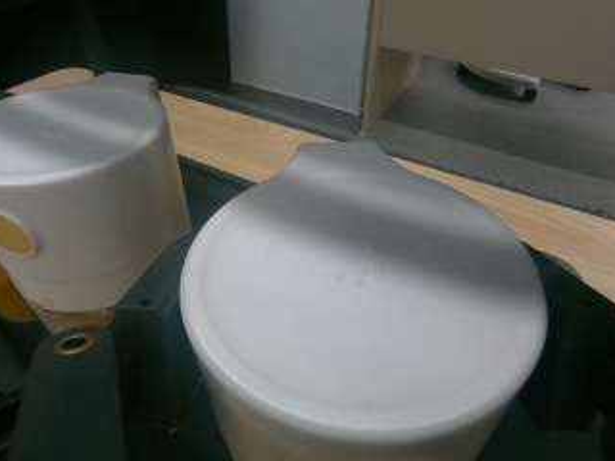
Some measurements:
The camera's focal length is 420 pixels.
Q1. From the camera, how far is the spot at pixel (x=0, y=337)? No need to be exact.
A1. The spot at pixel (x=0, y=337) is at a depth of 9 inches.

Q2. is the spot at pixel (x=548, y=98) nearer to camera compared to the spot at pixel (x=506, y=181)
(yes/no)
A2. no

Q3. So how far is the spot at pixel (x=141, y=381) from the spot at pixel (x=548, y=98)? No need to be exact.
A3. The direct distance between the spot at pixel (x=141, y=381) and the spot at pixel (x=548, y=98) works out to 90 inches.

